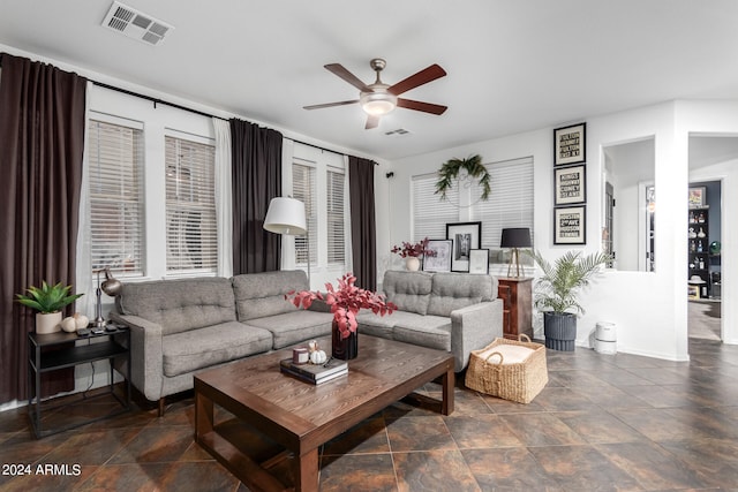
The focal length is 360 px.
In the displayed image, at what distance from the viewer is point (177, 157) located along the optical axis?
141 inches

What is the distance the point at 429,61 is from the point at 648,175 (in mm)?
4426

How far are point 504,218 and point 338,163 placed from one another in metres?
2.45

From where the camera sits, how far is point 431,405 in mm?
2590

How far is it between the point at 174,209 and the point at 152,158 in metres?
0.50

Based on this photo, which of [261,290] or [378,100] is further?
[261,290]

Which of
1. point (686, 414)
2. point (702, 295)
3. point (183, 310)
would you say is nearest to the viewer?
point (686, 414)

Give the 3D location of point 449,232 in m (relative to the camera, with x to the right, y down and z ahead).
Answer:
(1.19, -0.21, 5.32)

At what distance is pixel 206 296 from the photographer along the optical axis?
10.8 feet

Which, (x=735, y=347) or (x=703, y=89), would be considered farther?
(x=735, y=347)

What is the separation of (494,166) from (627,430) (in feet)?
11.5

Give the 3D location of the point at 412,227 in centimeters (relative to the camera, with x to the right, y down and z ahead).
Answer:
(70, -30, 578)

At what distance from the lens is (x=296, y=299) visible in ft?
7.18

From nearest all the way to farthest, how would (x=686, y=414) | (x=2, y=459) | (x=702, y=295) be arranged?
(x=2, y=459), (x=686, y=414), (x=702, y=295)

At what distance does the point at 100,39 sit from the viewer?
2545 millimetres

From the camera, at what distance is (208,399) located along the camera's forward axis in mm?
2123

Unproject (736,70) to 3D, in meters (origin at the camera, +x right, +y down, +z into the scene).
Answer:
(3.09, -1.47, 3.02)

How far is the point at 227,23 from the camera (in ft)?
7.80

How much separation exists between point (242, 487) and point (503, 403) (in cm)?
186

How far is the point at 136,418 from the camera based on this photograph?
2482mm

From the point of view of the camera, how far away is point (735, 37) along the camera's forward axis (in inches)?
99.0

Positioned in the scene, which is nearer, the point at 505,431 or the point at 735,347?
the point at 505,431

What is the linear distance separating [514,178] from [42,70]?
4860mm
